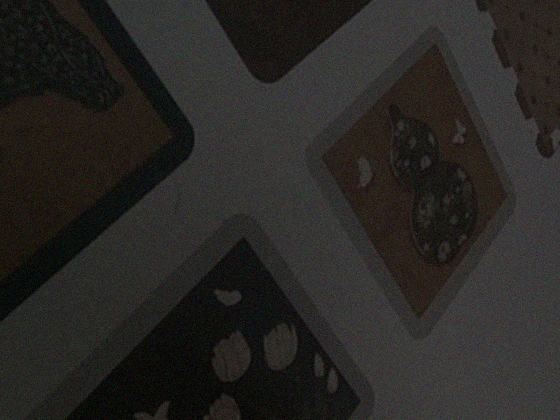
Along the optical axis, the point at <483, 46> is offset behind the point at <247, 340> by 38 millimetres.
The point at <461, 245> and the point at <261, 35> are 52 millimetres apart.
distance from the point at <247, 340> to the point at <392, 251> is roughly 31 millimetres
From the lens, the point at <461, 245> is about 120 millimetres away.
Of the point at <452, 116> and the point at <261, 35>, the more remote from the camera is the point at <452, 116>.
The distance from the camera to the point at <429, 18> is 119 millimetres.
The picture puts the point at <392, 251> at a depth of 109 millimetres.
